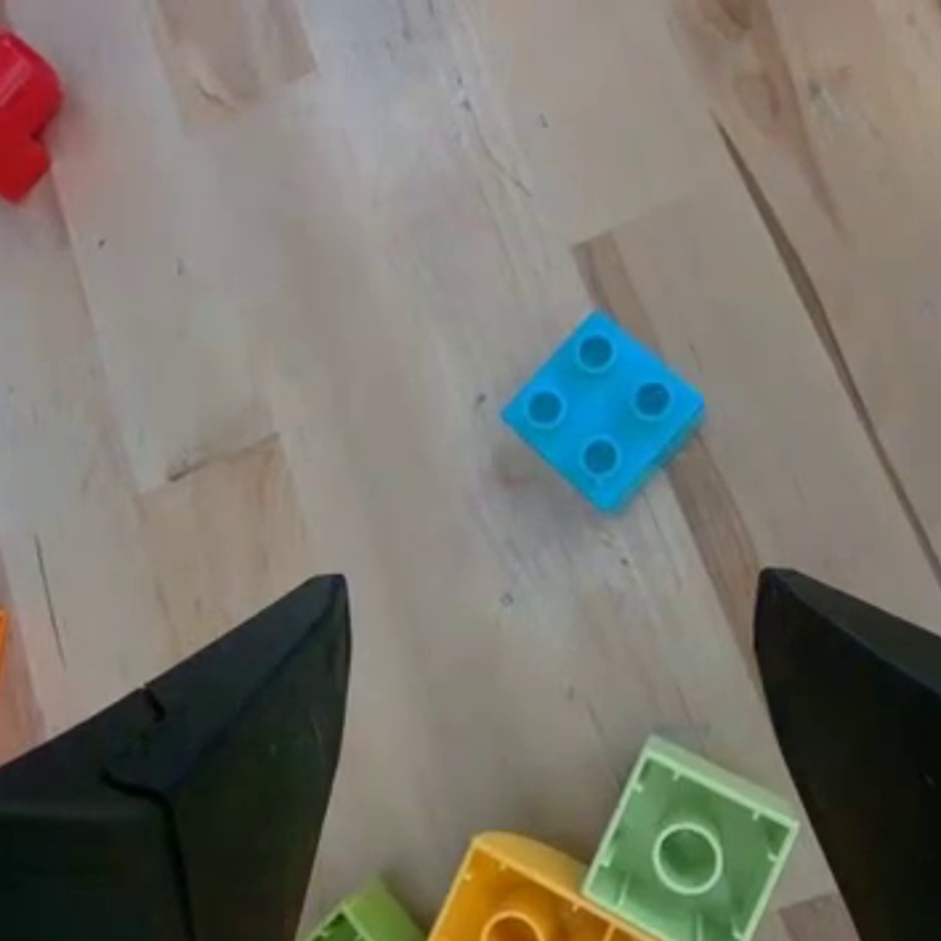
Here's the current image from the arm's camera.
the light green block at 689,849 L-R distance from jaws:
3 cm to the right
the yellow block at 506,915 in-plane end effector correction:
1 cm to the left, 9 cm down
the blue block at 602,408 distance (gripper tips):
8 cm
forward distance from fingertips along the gripper's pointing direction to the light green block at 689,849:
4 cm
gripper-frame up/down to the light green block at 689,849:
7 cm down
